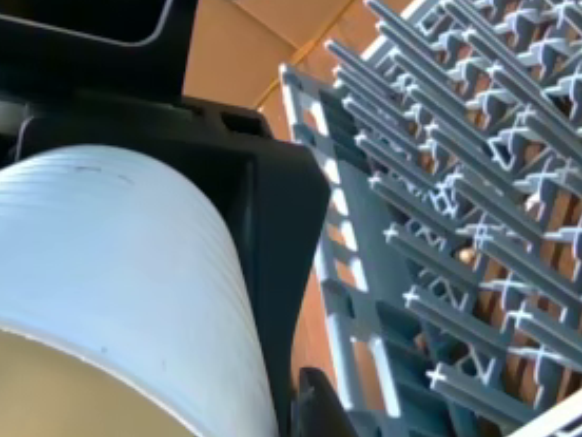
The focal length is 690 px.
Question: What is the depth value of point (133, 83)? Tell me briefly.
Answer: 16.1 cm.

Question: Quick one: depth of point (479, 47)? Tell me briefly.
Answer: 49.2 cm from the camera.

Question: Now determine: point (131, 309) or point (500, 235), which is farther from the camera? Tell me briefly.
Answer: Probably point (500, 235).

